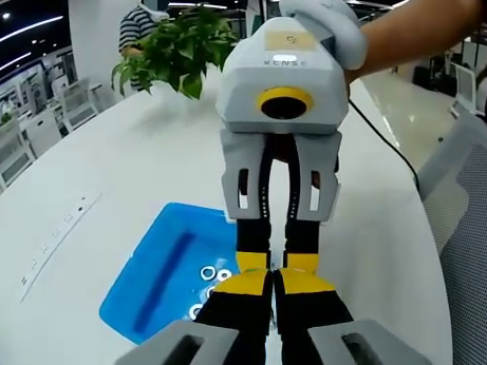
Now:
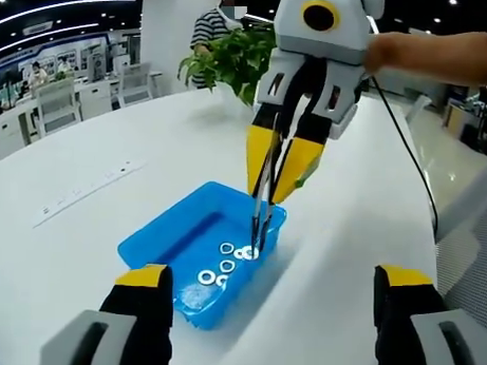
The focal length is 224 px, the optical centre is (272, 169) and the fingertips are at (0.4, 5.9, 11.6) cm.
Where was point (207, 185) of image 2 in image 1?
[167, 208]
